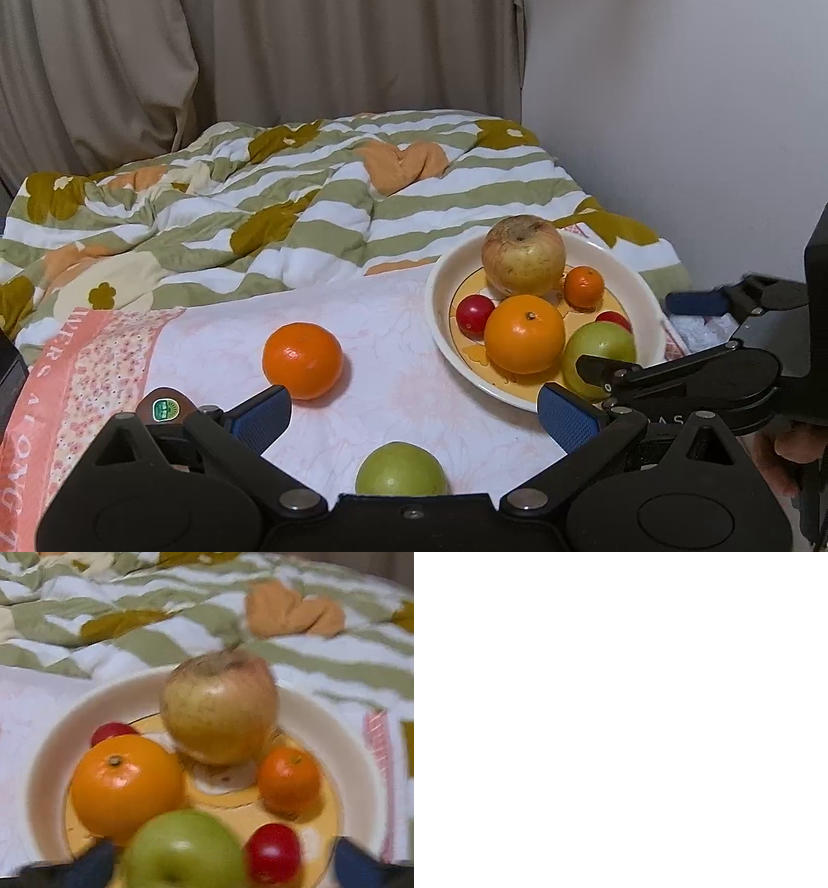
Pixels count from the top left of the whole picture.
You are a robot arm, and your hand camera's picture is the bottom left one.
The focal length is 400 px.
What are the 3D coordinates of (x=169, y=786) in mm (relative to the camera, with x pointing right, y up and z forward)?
(-18, -31, 188)

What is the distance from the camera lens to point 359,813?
0.205 m

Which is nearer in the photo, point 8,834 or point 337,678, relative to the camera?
point 8,834

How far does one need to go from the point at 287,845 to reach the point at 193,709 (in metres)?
0.086

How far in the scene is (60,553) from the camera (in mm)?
1024

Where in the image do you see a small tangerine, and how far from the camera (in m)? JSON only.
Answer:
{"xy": [289, 780], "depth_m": 0.211}

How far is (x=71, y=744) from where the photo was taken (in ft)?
0.793

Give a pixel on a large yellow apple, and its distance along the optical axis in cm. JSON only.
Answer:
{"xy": [219, 707], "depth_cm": 21.3}

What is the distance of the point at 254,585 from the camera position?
2.709 ft

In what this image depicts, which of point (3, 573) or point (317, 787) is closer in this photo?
point (317, 787)

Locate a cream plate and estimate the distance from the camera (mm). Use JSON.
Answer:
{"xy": [356, 739], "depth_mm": 232}

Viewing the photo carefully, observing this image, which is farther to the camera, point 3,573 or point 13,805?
point 3,573

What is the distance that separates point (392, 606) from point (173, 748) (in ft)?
2.688

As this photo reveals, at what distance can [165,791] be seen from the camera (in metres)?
0.186

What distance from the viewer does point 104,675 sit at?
0.591 metres

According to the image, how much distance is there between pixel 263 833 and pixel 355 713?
0.367 metres

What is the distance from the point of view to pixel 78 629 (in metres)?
0.742

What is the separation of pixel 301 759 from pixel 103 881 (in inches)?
5.37

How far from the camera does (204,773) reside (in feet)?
0.805

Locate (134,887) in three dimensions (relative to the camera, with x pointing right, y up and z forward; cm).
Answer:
(-3.0, -6.7, 15.0)

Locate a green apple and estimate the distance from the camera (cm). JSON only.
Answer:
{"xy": [184, 871], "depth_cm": 14.5}
